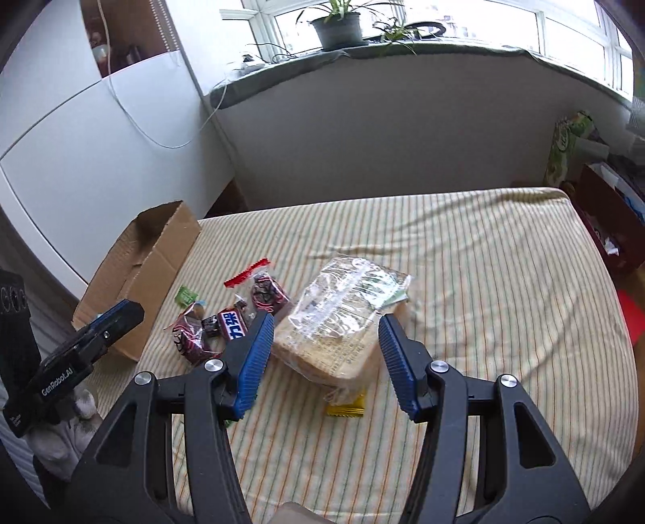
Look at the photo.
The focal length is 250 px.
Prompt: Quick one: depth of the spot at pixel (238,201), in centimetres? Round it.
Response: Roughly 91 cm

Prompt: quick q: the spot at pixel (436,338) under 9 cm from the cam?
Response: No

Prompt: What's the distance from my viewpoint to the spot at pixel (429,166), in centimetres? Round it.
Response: Roughly 67 cm

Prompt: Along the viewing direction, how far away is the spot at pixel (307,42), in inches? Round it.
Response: Roughly 38 in

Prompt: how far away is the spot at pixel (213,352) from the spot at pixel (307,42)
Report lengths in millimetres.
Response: Roughly 1444 mm

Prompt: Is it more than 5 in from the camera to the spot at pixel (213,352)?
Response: Yes

